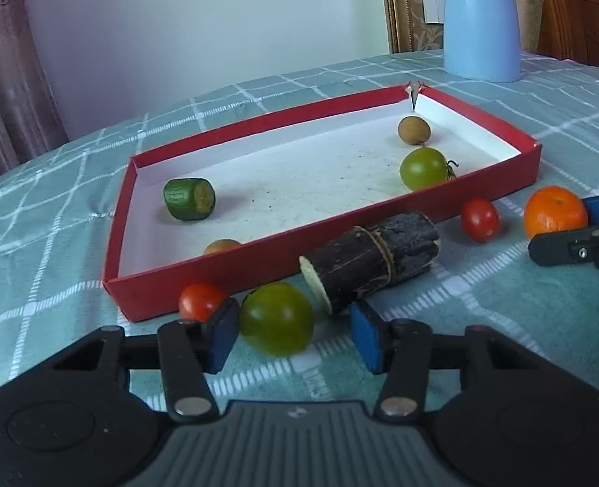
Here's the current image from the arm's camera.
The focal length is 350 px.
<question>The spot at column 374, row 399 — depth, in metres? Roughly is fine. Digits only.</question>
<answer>0.13</answer>
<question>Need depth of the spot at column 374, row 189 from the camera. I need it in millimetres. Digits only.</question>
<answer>261</answer>
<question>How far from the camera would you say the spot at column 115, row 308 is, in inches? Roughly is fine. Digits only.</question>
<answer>8</answer>
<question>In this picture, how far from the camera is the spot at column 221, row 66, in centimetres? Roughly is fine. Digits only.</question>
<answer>106</answer>
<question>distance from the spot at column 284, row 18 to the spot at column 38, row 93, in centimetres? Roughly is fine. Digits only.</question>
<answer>94</answer>
